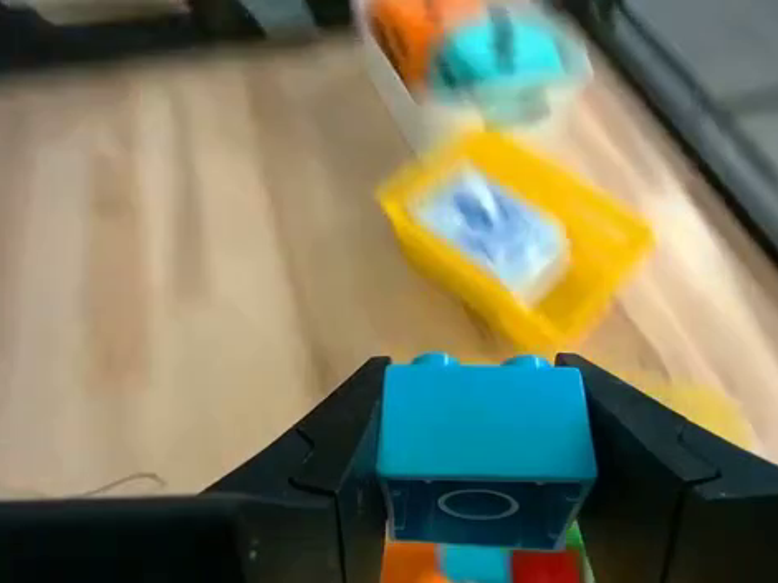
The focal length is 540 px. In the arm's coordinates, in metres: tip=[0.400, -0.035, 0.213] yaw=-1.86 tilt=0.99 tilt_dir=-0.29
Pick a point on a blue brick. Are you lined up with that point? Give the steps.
Blue brick: pixel (482, 421)
Where the gripper would land if lowered straight down: (452, 563)
Error right in the image ≈ -0.003 m
Error up in the image ≈ -0.015 m (as if seen from straight overhead; perspective puts the point's pixel above the landing spot)
Image right, in the arm's axes = (cos(yaw), sin(yaw)) = (cos(-1.86), sin(-1.86)) = (-0.285, -0.958)
Image up, in the arm's axes = (-sin(yaw), cos(yaw)) = (0.958, -0.285)
Move = error right · image right + error up · image up = -0.003 · (-0.285, -0.958) + (-0.015) · (0.958, -0.285) = (-0.014, 0.007) m
Goal = tip + move = (0.400, -0.035) + (-0.014, 0.007) = (0.386, -0.028) m
Length of the move = √((-0.014)² + 0.007²) = 0.016 m
Lined up (within 0.02 m)? 0.016 < 0.02, so yes
